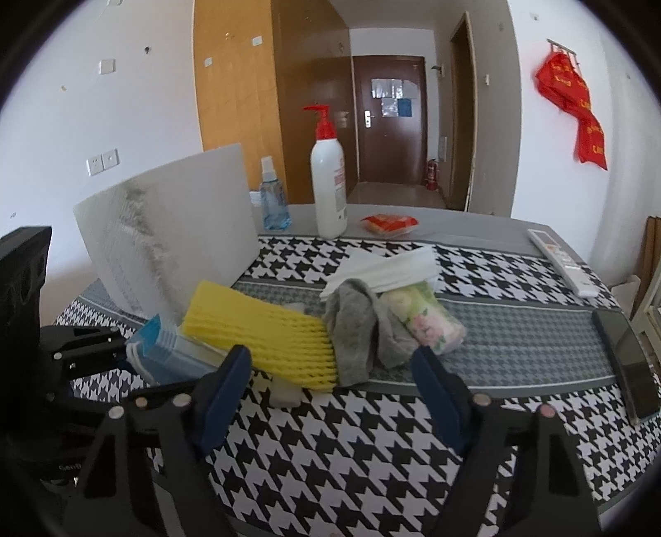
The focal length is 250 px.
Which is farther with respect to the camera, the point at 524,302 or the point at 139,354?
the point at 524,302

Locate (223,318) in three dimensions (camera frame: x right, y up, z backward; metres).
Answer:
(-0.067, -0.023, -0.149)

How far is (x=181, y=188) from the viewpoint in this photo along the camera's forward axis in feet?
0.63

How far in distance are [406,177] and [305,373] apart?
3834 mm

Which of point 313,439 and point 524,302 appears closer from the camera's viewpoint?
point 313,439

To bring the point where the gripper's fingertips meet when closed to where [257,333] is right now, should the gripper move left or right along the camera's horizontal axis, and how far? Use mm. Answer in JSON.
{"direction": "left", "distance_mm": 48}

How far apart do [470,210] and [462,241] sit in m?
1.77

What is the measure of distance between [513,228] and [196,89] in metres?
1.81

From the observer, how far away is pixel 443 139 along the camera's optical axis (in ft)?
8.53

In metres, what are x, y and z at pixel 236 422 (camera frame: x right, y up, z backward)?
(-0.068, -0.102, -0.153)

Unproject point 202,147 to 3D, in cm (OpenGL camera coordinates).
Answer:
(-84.7, 88.6, -134.8)

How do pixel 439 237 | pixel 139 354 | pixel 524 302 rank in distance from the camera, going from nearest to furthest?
pixel 139 354 → pixel 524 302 → pixel 439 237

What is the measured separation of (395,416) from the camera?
0.15m

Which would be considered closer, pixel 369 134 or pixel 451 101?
pixel 451 101

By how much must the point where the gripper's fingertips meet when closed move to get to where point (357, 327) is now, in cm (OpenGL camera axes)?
(1.8, 0.3, -5.3)

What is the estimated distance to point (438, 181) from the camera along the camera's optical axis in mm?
3141

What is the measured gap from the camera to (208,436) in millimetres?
63

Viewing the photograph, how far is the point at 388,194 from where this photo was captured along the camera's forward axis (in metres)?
3.08

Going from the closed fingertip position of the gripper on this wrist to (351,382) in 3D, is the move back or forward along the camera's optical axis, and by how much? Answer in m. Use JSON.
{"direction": "forward", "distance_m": 0.041}

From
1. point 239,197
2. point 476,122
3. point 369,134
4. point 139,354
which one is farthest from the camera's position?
point 369,134

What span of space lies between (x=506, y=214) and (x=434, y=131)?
8.494 feet

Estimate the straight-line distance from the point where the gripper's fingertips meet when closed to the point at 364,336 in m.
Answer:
0.06

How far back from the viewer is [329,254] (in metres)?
0.34

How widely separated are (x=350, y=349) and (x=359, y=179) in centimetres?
381.2

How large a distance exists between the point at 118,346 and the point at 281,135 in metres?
1.42

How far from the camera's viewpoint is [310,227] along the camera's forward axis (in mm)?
422

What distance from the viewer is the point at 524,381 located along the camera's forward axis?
0.15 metres
